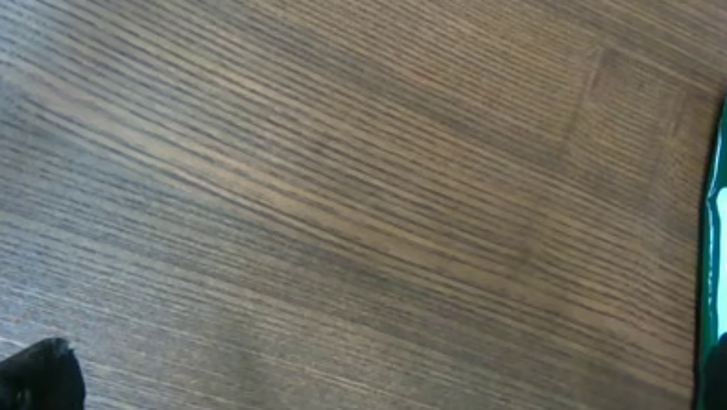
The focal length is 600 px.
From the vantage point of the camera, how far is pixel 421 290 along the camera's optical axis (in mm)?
191

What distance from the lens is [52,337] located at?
0.560 feet

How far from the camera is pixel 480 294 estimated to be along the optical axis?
19.5 centimetres

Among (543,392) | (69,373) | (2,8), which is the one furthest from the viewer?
(543,392)

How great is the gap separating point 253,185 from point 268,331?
43 millimetres

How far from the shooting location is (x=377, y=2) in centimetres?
18.9

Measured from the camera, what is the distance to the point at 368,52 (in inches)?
7.41

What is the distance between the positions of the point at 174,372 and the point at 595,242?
0.140 m

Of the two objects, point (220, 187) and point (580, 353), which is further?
point (580, 353)

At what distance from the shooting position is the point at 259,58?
182 mm

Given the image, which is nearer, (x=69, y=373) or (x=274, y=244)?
(x=69, y=373)

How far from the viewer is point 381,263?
0.189m

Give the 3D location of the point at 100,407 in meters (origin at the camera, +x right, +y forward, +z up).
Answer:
(-0.073, 0.174, -0.056)

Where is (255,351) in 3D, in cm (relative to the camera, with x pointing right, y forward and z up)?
(-3.1, 18.2, -4.3)

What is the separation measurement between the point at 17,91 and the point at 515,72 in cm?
15.1

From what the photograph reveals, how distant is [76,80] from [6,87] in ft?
0.059

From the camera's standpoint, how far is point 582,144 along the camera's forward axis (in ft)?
0.665

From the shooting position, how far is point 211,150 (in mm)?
179

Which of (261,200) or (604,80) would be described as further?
(604,80)

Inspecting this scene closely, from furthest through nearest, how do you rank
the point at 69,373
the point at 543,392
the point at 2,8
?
the point at 543,392 → the point at 2,8 → the point at 69,373

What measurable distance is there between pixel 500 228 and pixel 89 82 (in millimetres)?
133

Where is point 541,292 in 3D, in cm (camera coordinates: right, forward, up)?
(6.0, 19.9, -2.9)

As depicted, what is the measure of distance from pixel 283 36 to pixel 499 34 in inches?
2.84
